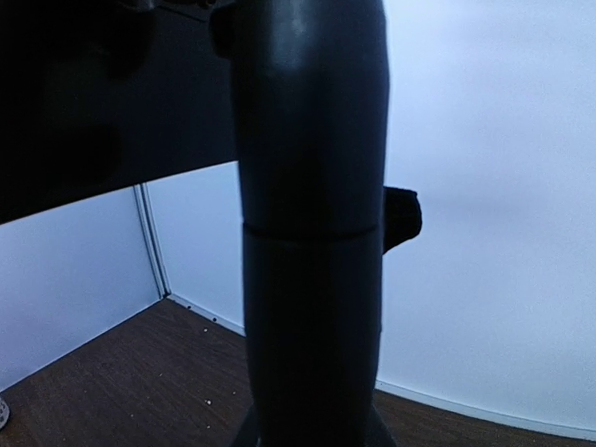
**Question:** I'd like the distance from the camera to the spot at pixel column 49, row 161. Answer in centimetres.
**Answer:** 6.0 centimetres

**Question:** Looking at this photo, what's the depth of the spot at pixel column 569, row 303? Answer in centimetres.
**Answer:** 33.9 centimetres

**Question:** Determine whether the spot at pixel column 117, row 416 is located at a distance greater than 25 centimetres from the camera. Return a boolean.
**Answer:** True

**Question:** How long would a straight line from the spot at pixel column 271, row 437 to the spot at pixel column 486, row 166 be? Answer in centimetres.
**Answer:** 40.7 centimetres

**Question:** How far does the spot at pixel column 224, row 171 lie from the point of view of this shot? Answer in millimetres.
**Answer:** 625 millimetres

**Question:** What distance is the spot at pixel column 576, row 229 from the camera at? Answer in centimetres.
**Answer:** 31.8 centimetres

